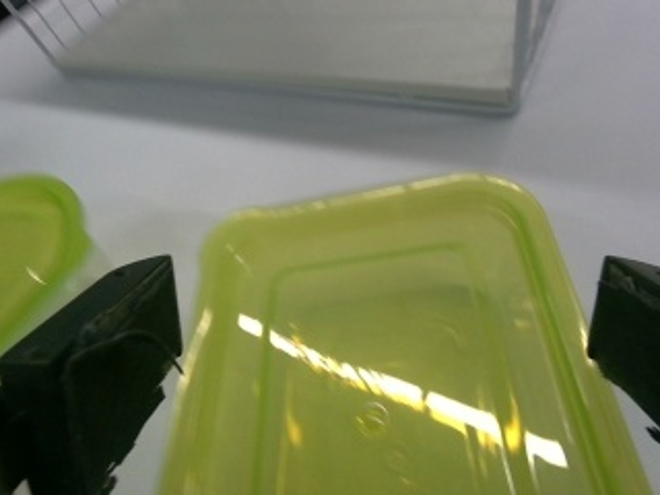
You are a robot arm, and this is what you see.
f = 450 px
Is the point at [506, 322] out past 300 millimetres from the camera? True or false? false
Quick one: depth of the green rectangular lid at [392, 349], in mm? 173 millimetres
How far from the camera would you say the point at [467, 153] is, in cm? 22.4 centimetres
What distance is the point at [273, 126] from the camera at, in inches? 10.9 inches
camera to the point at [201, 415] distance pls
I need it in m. 0.178 metres
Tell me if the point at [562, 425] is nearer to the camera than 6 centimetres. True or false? false
